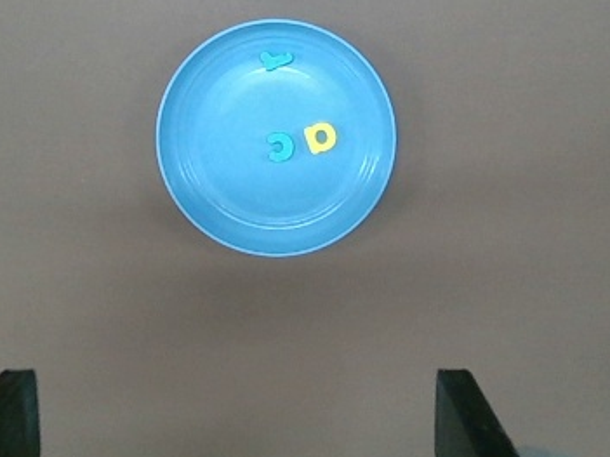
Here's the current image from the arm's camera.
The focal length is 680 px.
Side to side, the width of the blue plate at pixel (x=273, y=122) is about 19.5 centimetres.
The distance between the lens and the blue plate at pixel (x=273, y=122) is 57.0 centimetres.
